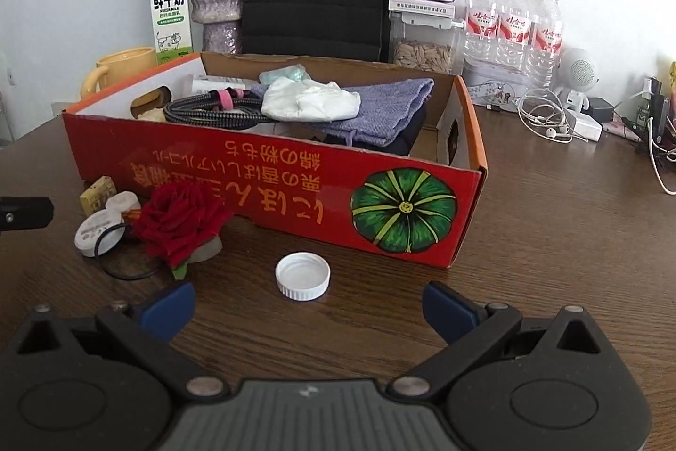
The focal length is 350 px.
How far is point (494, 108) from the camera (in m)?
0.470
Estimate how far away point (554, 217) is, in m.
0.250
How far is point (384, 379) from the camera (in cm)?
14.6
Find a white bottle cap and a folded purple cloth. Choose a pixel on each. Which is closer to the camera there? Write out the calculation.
White bottle cap: pixel (303, 276), depth ≈ 19.0 cm
Folded purple cloth: pixel (385, 106), depth ≈ 25.5 cm
Depths: 19.0 < 25.5
Answer: white bottle cap
